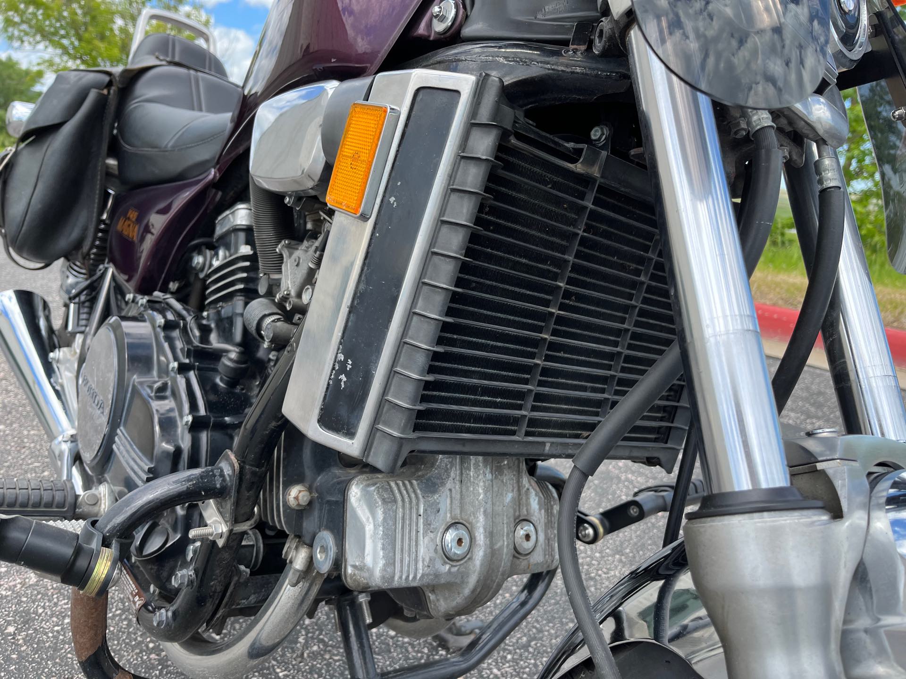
Question: Taking depth into account, what's the distance between the chrome fork leg at (708, 283) and the brake hose at (815, 283) (m)? Number only.
Answer: 0.143

Question: How far would I have to move to get from point (695, 343) to point (515, 238) in a straight line (m)? Number only.
Answer: 0.240

Question: Q: distance between point (520, 342) and point (689, 131) (m)? Number only.
Answer: 0.281

Question: Compute the depth of point (520, 342) in camera coordinates. Measure in m. Number only.
Answer: 1.052

